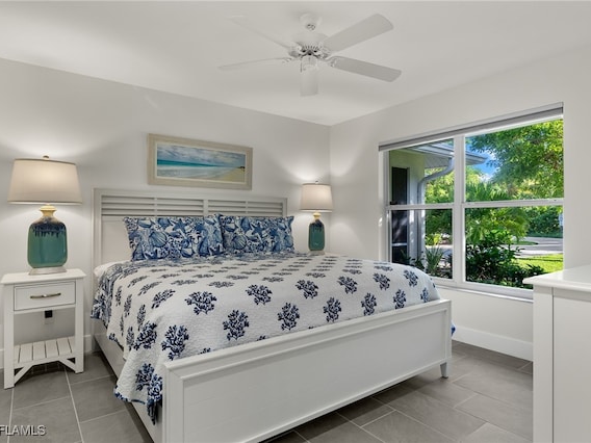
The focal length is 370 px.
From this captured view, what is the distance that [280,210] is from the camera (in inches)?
175

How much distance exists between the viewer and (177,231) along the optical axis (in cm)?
322

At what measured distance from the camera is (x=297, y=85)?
352 cm

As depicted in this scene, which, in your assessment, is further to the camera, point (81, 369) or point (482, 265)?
point (482, 265)

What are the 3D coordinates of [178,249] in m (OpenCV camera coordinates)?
(-0.99, 0.23, 3.14)

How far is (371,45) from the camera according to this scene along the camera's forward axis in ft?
8.78

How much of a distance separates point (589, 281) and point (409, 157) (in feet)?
10.9

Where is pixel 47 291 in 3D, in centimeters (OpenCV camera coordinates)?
(-177, 50, 269)

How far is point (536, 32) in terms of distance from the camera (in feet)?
8.10

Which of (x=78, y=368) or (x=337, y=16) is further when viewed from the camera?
(x=78, y=368)

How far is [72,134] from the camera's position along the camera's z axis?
3.22 metres

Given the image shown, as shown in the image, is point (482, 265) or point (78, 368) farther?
point (482, 265)

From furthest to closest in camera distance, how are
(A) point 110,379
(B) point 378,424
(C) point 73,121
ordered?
(C) point 73,121
(A) point 110,379
(B) point 378,424

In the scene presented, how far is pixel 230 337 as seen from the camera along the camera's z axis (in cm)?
171

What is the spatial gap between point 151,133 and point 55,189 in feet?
3.69

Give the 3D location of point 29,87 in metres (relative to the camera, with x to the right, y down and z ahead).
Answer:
(-2.15, -1.08, 3.05)

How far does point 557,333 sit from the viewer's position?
41.6 inches

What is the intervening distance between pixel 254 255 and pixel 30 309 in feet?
5.43

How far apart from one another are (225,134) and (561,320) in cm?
362

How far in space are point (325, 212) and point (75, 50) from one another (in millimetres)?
3167

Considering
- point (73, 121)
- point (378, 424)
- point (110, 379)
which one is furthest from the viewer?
point (73, 121)

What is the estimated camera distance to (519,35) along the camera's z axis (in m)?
2.51

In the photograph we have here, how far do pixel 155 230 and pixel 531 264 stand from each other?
3.26 m
